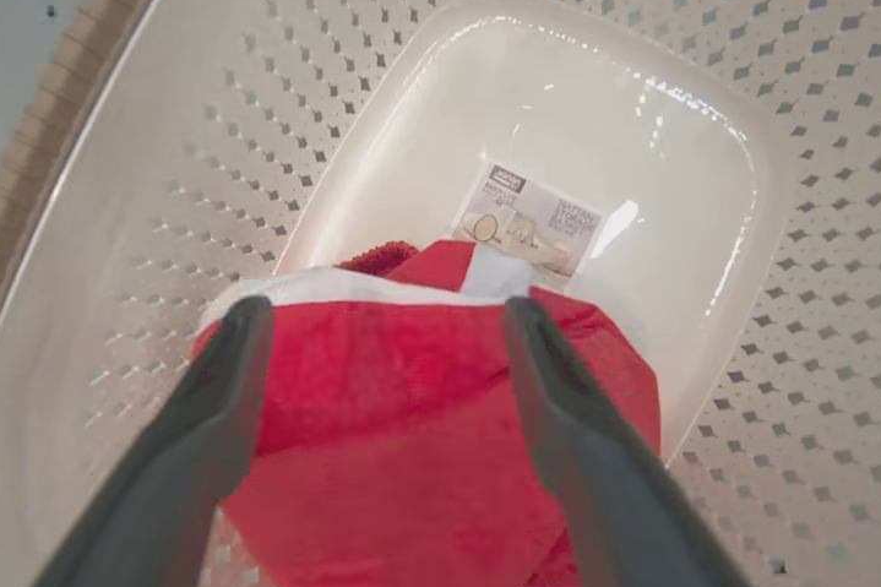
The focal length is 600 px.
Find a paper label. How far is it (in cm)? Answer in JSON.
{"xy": [529, 221], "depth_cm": 27.2}
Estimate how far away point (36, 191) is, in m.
0.15
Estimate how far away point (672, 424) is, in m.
0.24
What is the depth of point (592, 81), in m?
0.27
